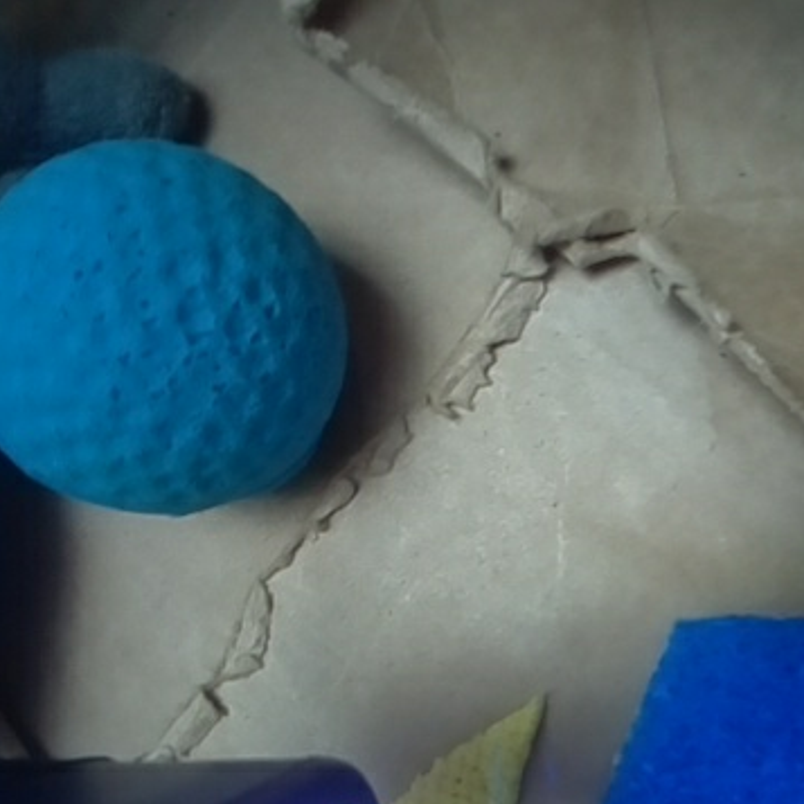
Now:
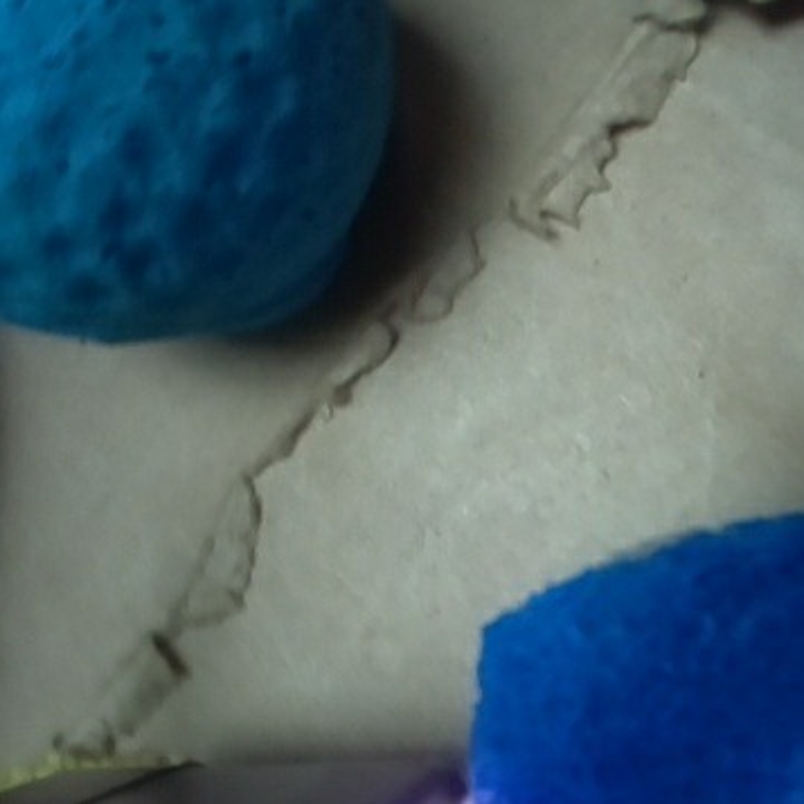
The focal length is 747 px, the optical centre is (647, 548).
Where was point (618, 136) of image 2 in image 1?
[496, 349]
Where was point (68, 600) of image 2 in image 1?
[139, 666]
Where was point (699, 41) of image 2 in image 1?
[545, 285]
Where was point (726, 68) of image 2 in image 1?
[564, 302]
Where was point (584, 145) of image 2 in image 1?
[473, 358]
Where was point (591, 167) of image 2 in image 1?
[479, 371]
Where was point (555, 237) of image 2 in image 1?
[457, 417]
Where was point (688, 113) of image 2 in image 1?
[540, 333]
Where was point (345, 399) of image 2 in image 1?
[326, 527]
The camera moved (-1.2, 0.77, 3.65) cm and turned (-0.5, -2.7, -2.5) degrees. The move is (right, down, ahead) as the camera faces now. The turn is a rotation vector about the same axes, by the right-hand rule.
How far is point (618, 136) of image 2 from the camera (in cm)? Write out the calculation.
In image 1: (496, 349)
Lens distortion: too large to triangulate
Depth ≈ 6.4 cm
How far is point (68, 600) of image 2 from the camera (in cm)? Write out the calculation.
In image 1: (139, 666)
Lens distortion: too large to triangulate
Depth ≈ 6.8 cm
